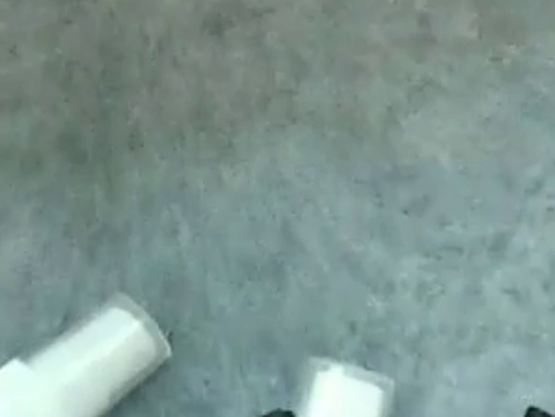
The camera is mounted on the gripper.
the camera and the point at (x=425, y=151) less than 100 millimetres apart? Nope
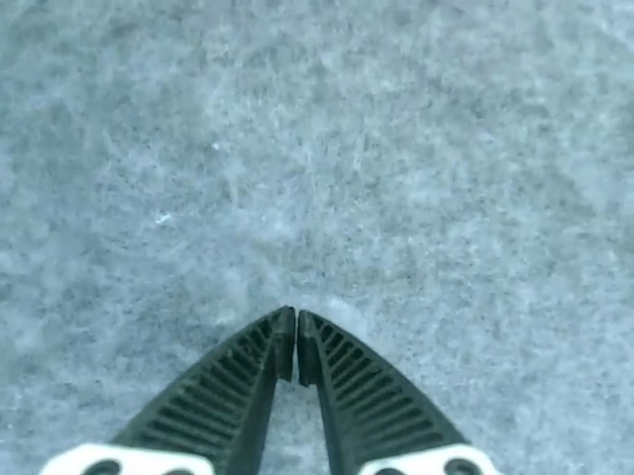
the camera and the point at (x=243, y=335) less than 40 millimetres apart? Nope
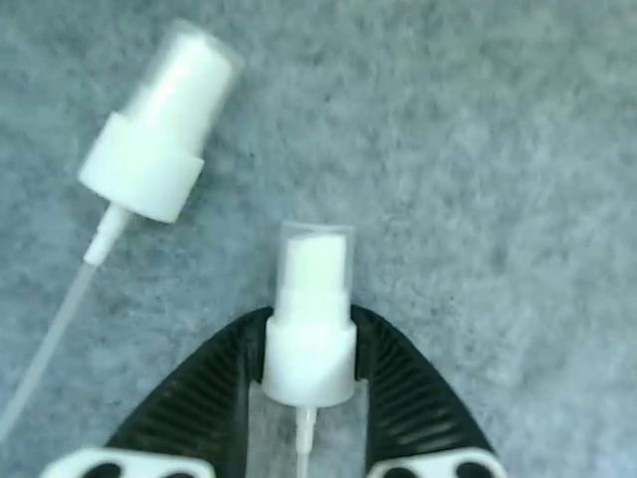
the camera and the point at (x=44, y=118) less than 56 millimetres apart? Nope
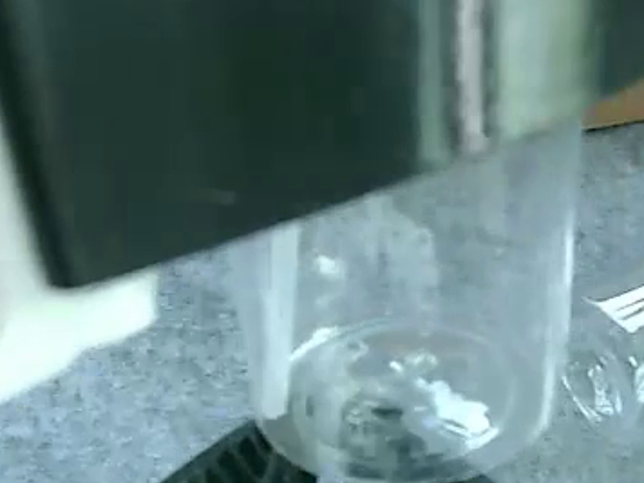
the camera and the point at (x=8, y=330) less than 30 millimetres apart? Nope
